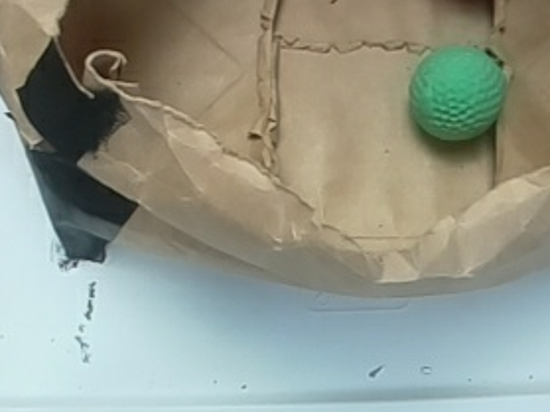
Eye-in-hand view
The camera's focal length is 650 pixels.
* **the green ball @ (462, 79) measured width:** 3.9 centimetres.
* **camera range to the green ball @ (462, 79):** 26.2 centimetres.
